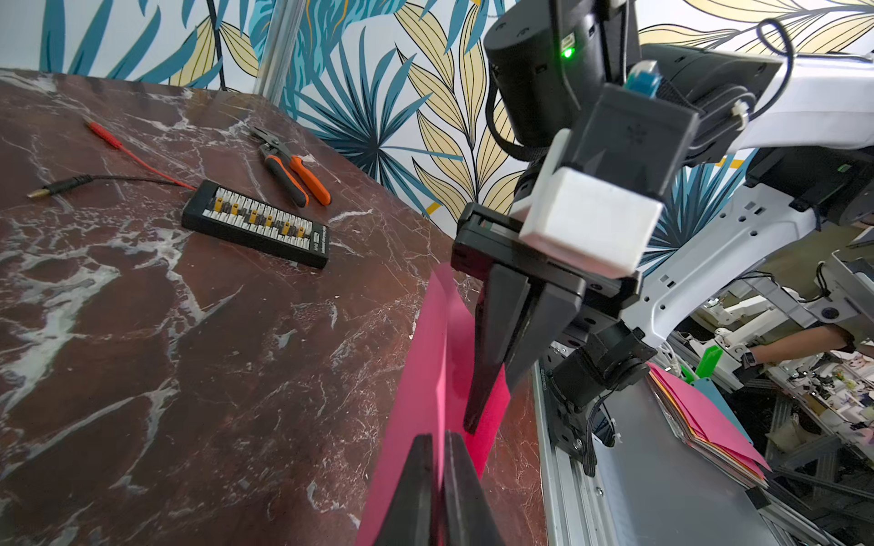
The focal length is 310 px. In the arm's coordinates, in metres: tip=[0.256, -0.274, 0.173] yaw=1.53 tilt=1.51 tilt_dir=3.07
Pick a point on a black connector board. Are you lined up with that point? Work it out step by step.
Black connector board: at (220, 213)
Where the gripper would land if lowered straight down: (436, 444)
Gap right in the image ≈ -0.183 m
Gap up in the image ≈ 0.253 m
Image right, in the arm's axes = (cos(yaw), sin(yaw)) = (cos(1.53), sin(1.53)) = (0.041, 0.999)
Image up, in the arm's axes = (-sin(yaw), cos(yaw)) = (-0.999, 0.041)
Move = gap right * image right + gap up * image up = -0.183 * (0.041, 0.999) + 0.253 * (-0.999, 0.041) = (-0.260, -0.172) m
Goal = tip + move = (0.256, -0.274) + (-0.260, -0.172) = (-0.004, -0.446) m
Distance to move = sqrt((-0.260)^2 + (-0.172)^2) = 0.312 m
Lined up (within 0.02 m)? 0.312 >= 0.02, so no
